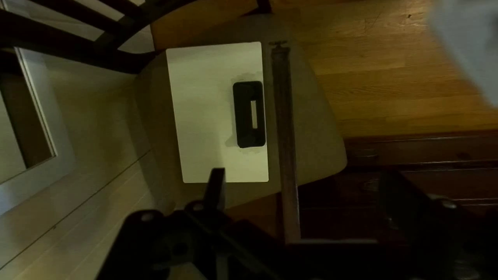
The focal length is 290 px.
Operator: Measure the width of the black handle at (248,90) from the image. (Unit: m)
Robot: 0.060 metres
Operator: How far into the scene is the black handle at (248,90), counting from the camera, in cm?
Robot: 56.9 centimetres
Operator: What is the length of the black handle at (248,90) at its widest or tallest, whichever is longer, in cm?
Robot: 13.0 centimetres
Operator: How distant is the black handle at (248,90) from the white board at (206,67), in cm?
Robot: 9.8 centimetres
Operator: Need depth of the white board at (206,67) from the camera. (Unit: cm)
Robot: 58.4 centimetres
